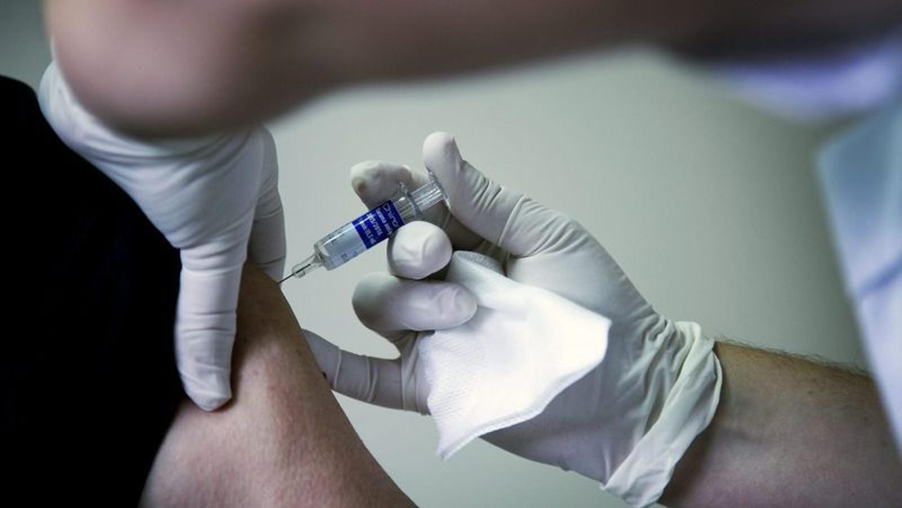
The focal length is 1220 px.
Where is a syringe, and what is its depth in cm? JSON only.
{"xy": [371, 228], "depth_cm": 47.8}
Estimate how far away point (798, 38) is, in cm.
28.8
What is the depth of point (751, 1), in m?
0.277
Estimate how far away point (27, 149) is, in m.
0.412
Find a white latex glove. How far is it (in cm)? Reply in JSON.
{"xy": [564, 263], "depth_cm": 50.0}
